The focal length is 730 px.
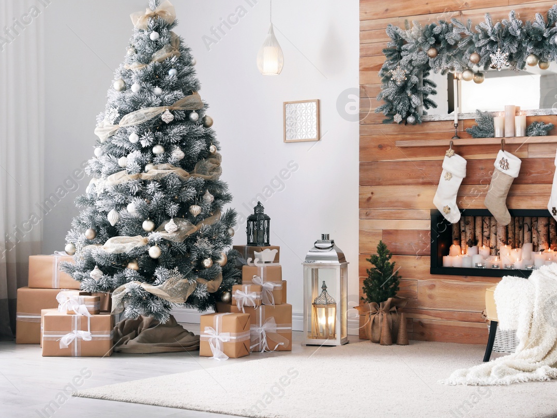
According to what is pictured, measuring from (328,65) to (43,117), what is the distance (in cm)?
201

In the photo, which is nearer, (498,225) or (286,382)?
(286,382)

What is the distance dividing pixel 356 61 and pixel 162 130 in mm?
1658

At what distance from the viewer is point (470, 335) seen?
4669mm

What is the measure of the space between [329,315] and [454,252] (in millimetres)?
961

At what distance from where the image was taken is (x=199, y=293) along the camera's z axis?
4.06 m

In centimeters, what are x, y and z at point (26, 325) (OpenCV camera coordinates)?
(-150, 69, 428)

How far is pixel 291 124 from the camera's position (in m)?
5.34

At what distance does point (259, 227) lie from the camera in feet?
15.3

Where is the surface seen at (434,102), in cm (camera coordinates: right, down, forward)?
(101, -70, 479)

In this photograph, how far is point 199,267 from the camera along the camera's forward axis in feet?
13.6

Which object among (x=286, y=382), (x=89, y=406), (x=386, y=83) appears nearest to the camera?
(x=89, y=406)

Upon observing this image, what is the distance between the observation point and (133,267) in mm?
4054

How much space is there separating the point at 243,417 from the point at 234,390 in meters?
0.44

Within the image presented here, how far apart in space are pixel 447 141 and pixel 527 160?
0.50 metres

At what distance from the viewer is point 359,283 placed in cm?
504

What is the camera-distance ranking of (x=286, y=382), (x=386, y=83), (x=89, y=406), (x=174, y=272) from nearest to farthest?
(x=89, y=406) → (x=286, y=382) → (x=174, y=272) → (x=386, y=83)

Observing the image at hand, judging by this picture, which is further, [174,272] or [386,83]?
[386,83]

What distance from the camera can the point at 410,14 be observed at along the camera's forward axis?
486 centimetres

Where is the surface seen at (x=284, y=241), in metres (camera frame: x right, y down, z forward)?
(0.04, 0.24, 5.38)

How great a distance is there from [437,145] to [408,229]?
580 millimetres

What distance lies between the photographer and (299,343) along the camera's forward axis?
4.60 meters

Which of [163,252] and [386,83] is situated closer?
[163,252]
